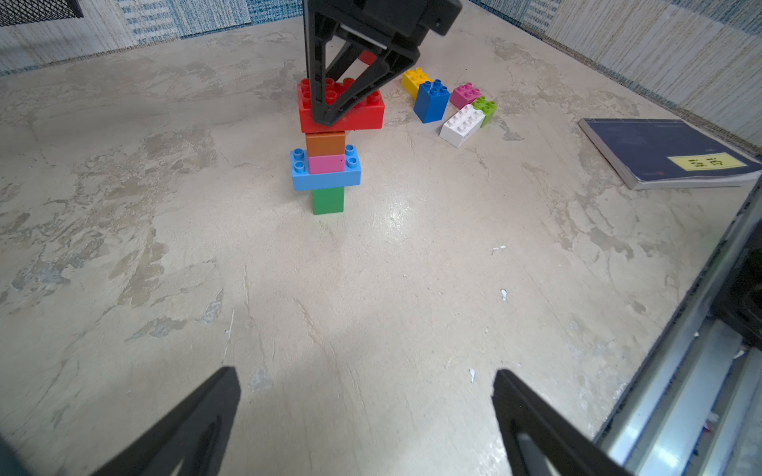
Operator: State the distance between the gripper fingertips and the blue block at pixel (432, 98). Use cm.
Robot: Approx. 34.6 cm
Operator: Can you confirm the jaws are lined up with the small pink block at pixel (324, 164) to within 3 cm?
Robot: No
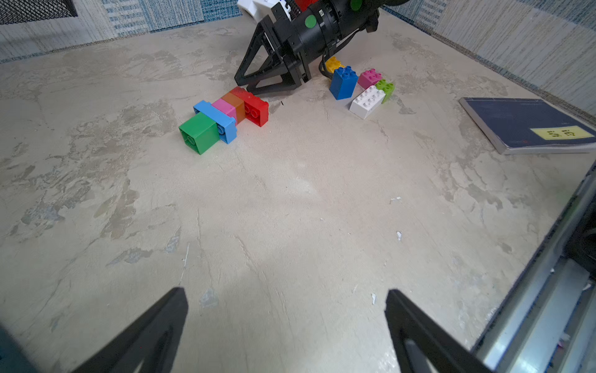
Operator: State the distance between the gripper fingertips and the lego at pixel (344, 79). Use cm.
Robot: Approx. 34.6 cm
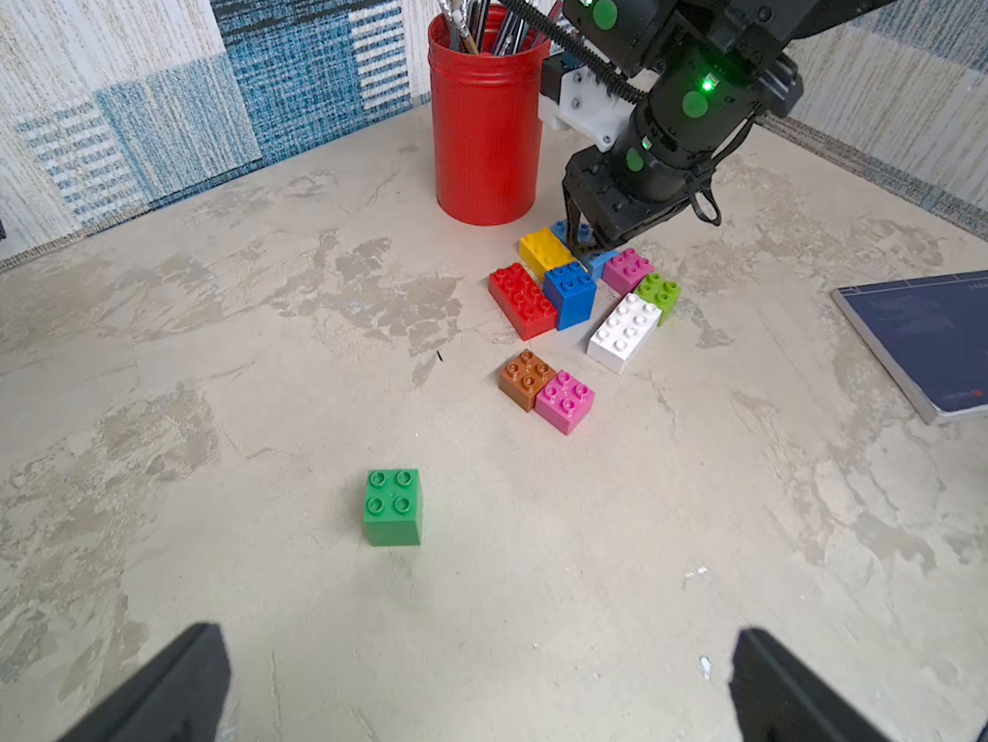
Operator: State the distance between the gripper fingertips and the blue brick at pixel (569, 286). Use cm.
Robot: Approx. 34.7 cm
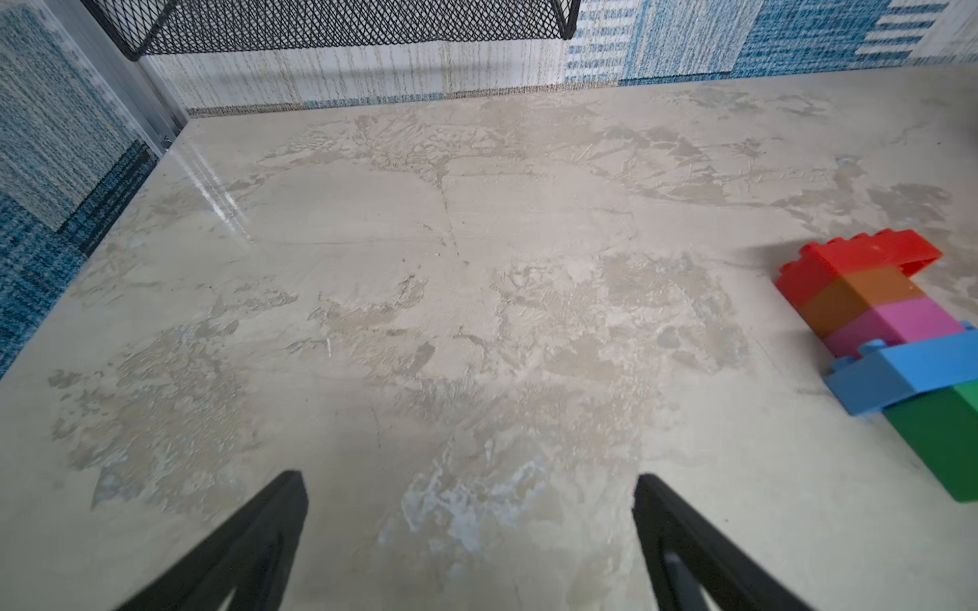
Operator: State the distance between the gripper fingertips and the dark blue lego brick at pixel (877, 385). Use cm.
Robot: Approx. 19.1 cm
